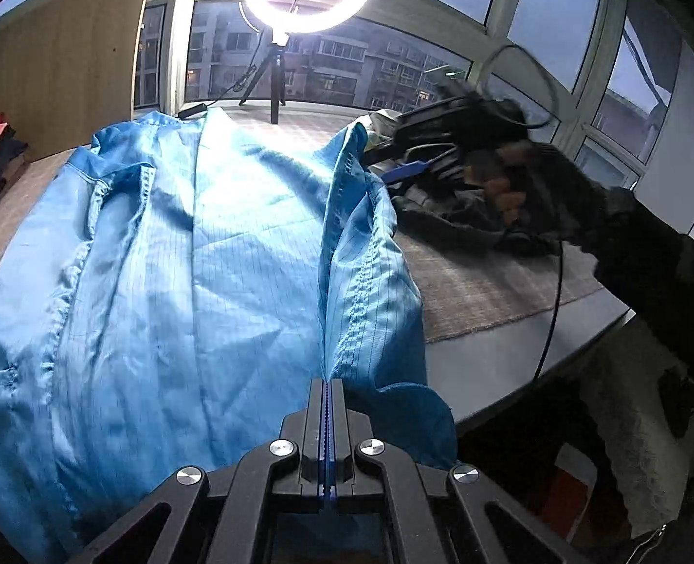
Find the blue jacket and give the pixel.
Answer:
(176, 281)

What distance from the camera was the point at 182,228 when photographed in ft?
0.731

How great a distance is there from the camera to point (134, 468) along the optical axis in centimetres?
9.4

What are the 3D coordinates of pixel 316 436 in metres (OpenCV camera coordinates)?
(-0.009, 0.046, 0.080)

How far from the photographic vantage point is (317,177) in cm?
29.9

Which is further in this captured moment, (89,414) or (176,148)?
(176,148)

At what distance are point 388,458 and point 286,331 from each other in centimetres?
11.7

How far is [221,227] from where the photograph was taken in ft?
0.749

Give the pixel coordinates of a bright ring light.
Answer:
(306, 7)

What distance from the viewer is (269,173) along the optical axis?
0.313m

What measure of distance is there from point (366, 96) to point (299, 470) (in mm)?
917

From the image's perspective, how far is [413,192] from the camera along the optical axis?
1.152ft

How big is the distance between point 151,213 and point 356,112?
25.46 inches

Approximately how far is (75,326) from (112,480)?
103mm

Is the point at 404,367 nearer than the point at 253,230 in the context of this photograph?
Yes

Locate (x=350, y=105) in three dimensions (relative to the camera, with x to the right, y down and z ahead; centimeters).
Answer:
(1.6, -51.5, 76.4)

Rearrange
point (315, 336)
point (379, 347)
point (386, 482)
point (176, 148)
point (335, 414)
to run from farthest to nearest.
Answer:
point (176, 148)
point (315, 336)
point (379, 347)
point (335, 414)
point (386, 482)

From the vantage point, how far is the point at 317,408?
0.095 m

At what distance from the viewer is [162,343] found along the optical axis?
14.8 cm
